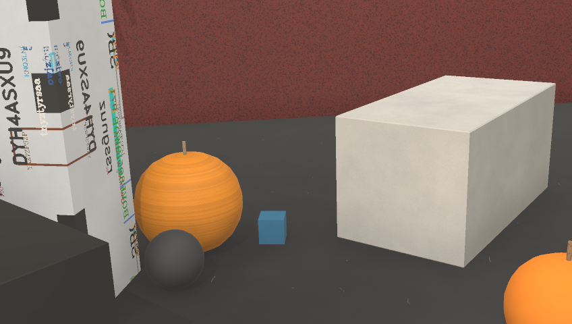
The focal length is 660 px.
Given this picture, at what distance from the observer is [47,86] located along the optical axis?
1.188 ft

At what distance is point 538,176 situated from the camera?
1.913ft

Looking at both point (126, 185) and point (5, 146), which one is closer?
point (5, 146)

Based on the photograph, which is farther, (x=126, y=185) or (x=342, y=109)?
(x=342, y=109)

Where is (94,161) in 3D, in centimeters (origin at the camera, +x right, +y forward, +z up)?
(-11.7, 40.5, 0.0)

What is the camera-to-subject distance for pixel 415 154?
0.461m

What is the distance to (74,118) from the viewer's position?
380mm

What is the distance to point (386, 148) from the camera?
47.4 cm

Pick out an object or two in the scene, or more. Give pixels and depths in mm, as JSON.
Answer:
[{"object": "cube", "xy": [272, 227], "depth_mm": 509}, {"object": "box", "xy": [442, 165], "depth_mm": 451}]

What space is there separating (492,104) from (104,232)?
301 millimetres

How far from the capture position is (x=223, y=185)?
1.561 ft

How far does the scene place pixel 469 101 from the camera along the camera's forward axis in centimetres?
52.4

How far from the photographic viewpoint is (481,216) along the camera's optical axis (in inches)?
18.70

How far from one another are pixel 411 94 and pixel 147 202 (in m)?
0.239

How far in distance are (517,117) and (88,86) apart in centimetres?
31.7

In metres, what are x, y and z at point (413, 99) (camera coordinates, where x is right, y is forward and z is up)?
(0.104, 0.539, 0.051)

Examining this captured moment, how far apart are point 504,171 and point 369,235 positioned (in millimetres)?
113

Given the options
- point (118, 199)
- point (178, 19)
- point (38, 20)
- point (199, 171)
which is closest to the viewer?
point (38, 20)
